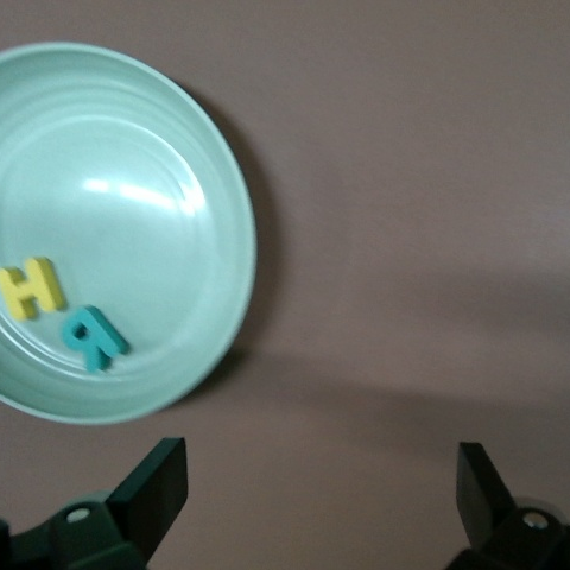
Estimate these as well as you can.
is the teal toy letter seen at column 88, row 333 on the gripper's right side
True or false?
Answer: False.
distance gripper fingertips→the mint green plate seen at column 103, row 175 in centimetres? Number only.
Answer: 20.5
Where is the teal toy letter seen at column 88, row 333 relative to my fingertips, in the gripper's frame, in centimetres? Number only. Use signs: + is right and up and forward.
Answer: [-14.5, 2.8, 10.8]
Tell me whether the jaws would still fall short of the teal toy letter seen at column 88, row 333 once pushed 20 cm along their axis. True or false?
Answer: False.
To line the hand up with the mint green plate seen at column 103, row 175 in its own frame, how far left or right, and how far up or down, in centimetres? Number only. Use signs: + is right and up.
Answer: [-13.0, 11.9]
